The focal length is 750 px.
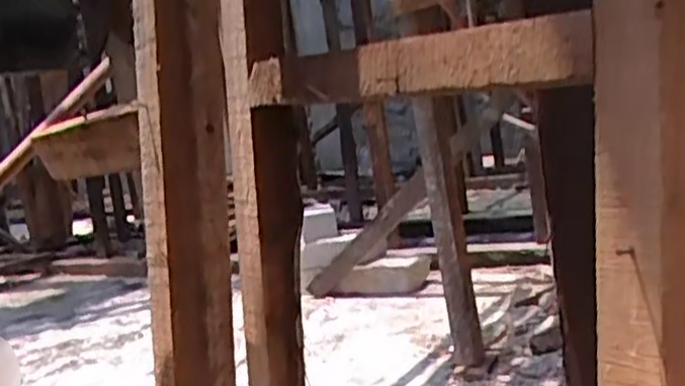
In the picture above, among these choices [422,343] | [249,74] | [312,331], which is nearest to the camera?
[249,74]

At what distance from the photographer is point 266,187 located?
652 millimetres

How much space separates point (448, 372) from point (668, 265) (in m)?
1.380

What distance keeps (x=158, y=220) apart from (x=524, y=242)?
2.260 metres

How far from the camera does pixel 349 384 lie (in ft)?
5.850

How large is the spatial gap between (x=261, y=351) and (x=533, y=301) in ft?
5.228

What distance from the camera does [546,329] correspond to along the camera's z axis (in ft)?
6.137

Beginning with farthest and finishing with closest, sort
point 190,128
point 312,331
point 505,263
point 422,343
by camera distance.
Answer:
point 505,263 > point 312,331 > point 422,343 > point 190,128

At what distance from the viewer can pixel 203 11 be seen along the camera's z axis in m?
0.591

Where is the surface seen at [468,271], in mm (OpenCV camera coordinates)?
(415, 256, 2480)

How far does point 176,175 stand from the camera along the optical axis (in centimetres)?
57.4

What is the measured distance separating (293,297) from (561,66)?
14.78 inches

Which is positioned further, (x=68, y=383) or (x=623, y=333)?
(x=68, y=383)

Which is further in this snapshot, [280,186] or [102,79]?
[102,79]

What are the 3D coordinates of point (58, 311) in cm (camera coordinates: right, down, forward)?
(-104.7, 43.6, 277.3)

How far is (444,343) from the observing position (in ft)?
6.245

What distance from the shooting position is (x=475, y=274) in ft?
8.070

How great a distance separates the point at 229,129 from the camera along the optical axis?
672mm

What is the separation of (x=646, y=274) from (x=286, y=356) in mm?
374

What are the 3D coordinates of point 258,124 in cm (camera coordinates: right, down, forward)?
(-7.2, -5.9, 64.4)

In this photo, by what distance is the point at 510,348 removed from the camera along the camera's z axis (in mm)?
1801

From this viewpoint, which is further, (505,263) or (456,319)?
(505,263)

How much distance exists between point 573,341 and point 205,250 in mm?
313
